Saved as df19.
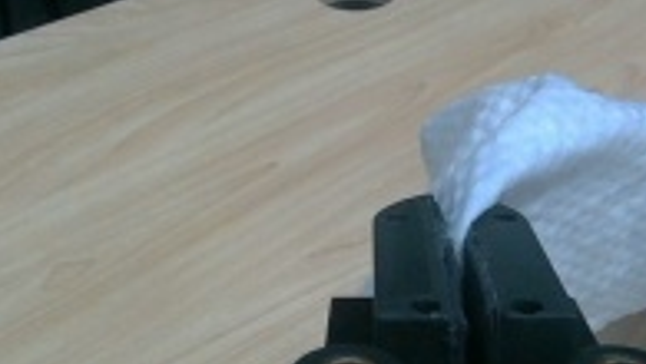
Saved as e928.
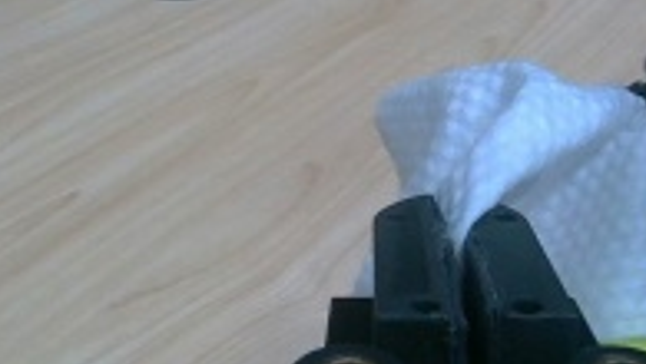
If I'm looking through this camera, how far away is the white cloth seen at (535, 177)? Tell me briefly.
11.2 centimeters from the camera.
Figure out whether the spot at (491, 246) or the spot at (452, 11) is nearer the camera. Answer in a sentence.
It's the spot at (491, 246).
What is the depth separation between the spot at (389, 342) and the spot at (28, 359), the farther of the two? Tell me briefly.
Around 15.9 centimeters, I think.
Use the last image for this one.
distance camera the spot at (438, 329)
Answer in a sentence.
The camera is 7.6 centimeters from the spot at (438, 329).
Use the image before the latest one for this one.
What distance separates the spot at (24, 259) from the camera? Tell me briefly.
About 29.6 centimeters.
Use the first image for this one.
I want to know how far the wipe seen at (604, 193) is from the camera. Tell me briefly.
About 11.3 centimeters.
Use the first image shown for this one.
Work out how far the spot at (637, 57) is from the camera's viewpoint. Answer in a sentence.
The spot at (637, 57) sits about 39.9 centimeters away.
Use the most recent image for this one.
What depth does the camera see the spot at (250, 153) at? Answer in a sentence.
I'd estimate 30.5 centimeters.
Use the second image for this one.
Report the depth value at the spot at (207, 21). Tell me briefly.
38.3 centimeters.
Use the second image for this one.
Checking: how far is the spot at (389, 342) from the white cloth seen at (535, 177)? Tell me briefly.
4.7 centimeters or so.
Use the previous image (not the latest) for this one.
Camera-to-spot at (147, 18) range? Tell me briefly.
Estimated at 44.5 centimeters.
